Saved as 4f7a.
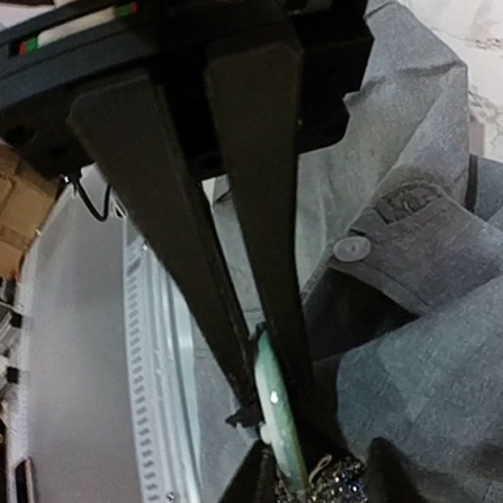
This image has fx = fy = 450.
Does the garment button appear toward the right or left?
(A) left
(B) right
B
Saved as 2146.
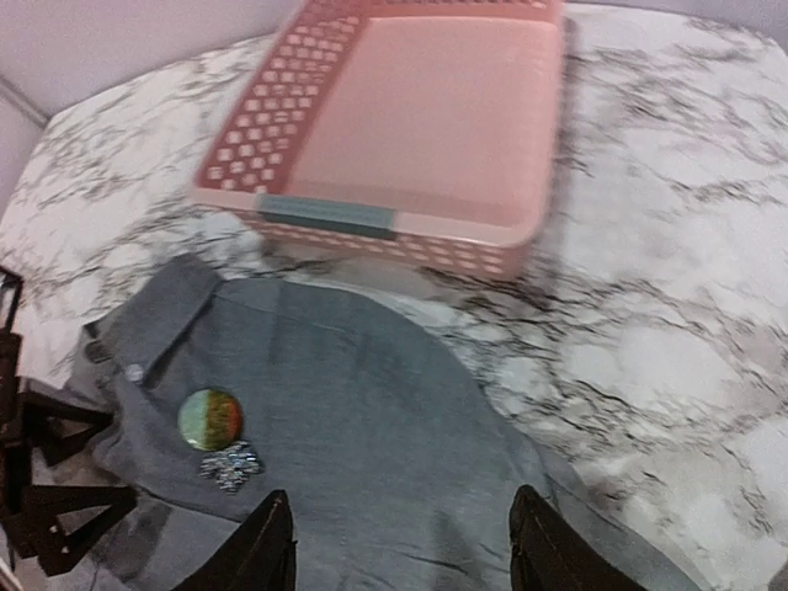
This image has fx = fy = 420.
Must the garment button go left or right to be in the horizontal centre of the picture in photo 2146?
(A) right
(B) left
A
